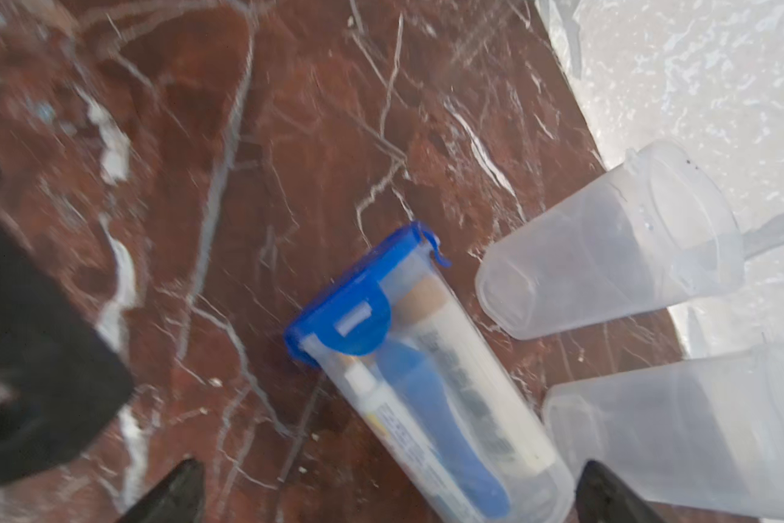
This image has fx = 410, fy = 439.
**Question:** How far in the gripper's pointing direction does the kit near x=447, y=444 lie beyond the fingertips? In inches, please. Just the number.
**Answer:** 2.9

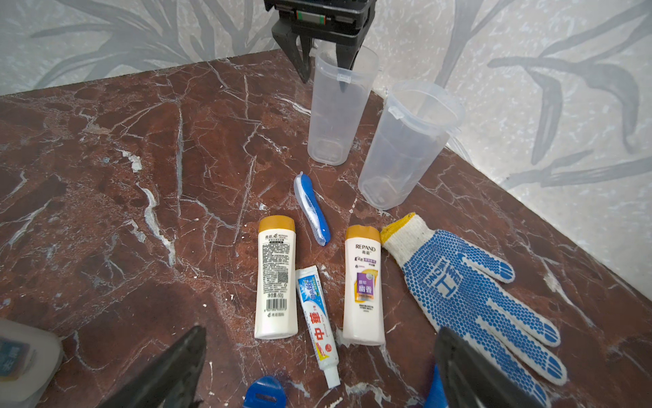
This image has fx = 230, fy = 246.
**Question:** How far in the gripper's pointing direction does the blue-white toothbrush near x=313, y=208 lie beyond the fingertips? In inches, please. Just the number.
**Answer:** 7.9

